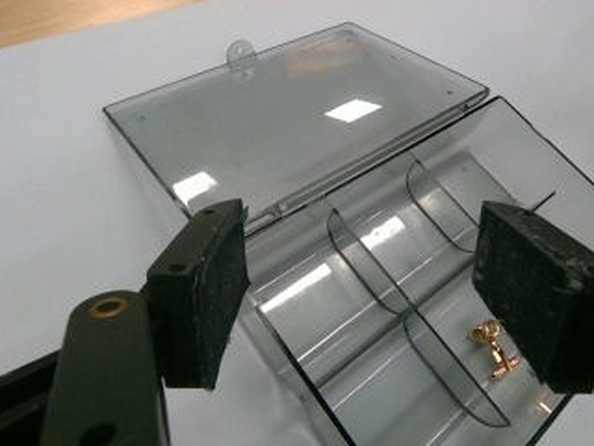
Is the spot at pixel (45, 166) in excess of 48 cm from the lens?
no
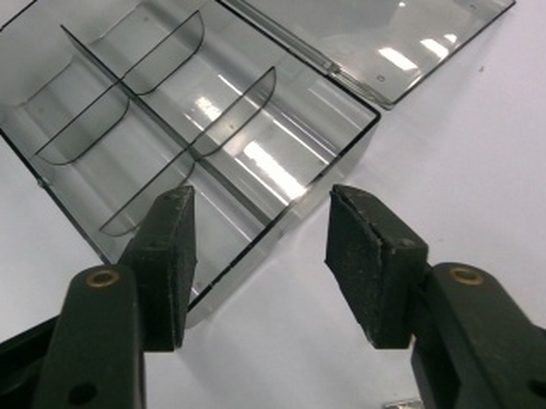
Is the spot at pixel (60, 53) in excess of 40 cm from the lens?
no
